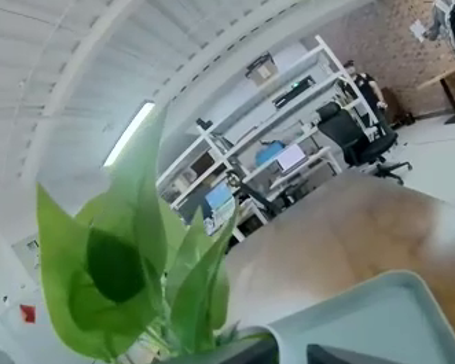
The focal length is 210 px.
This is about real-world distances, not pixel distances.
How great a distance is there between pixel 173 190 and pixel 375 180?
3.67m

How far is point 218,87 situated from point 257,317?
3575 mm

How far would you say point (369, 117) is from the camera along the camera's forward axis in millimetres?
2510

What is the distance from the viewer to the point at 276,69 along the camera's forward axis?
264.2cm

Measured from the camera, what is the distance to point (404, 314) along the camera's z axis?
4.11 inches

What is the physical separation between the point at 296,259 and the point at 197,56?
3.40 m

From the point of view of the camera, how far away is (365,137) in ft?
6.93

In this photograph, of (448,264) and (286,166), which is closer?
(448,264)

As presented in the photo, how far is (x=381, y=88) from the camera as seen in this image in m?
4.10

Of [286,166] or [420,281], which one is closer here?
[420,281]

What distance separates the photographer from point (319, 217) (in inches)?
18.12

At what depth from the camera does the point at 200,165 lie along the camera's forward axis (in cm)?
376.9

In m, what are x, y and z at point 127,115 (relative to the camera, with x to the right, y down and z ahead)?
(-1.550, -1.031, 3.279)

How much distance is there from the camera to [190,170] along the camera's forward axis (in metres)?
3.74

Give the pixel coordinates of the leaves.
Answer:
(125, 264)

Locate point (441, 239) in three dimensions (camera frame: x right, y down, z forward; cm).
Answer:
(22.4, 5.0, 13.8)

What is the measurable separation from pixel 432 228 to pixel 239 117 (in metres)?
3.24

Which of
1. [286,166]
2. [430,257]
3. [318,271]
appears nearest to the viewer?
[430,257]
